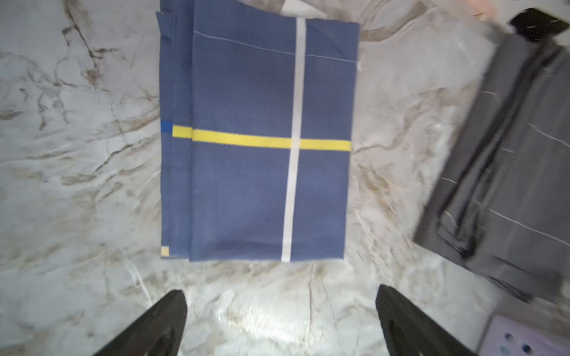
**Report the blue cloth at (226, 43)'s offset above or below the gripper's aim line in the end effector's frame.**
11.0 cm up.

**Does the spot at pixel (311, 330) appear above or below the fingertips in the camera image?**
Below.

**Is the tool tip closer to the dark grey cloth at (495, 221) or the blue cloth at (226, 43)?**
The blue cloth.

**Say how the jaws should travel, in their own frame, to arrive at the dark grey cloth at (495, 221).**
24.4 cm to the right, then 5.3 cm down, then 12.1 cm forward.

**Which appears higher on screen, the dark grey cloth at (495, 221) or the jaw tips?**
The dark grey cloth at (495, 221).

